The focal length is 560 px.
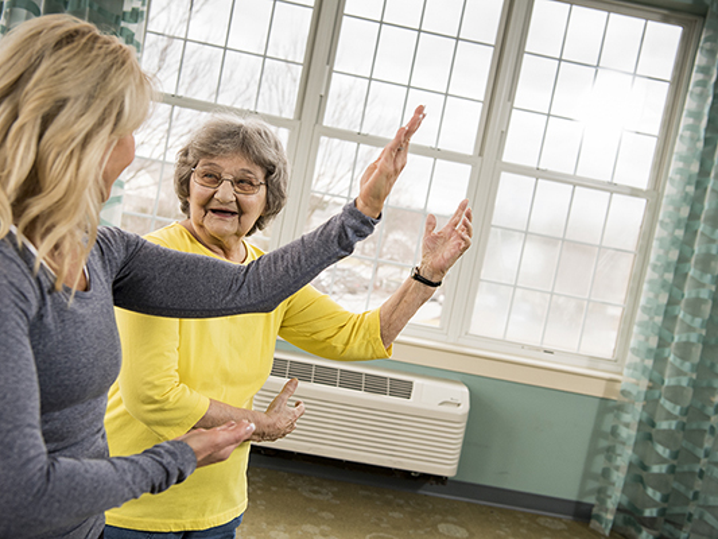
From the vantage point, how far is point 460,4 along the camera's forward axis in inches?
125

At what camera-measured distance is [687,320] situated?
293cm

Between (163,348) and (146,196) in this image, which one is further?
(146,196)

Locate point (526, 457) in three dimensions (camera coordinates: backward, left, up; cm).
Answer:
(-319, -95, -107)

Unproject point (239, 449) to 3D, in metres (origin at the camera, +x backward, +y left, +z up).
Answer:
(-1.17, 0.25, -0.38)

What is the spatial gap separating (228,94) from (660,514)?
3.24 metres

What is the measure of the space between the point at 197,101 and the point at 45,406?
2757mm

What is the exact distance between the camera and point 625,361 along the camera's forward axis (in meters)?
3.30

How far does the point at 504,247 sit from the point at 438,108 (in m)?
0.89

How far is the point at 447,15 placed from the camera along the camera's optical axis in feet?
10.4

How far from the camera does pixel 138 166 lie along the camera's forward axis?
3.13m

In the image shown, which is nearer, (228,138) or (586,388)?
(228,138)

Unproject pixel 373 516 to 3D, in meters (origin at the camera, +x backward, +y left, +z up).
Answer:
(-2.80, -0.07, -1.23)

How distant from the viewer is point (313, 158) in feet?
10.4

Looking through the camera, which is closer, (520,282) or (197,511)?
(197,511)

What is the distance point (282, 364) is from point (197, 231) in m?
1.76

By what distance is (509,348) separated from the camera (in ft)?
10.8

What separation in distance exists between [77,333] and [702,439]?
10.6ft

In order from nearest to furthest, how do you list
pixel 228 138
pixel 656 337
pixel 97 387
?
pixel 97 387
pixel 228 138
pixel 656 337

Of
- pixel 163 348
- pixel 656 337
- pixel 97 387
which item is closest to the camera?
pixel 97 387

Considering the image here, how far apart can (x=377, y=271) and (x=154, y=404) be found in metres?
2.30

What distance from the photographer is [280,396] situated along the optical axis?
1.24 metres

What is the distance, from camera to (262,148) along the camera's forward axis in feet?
4.22
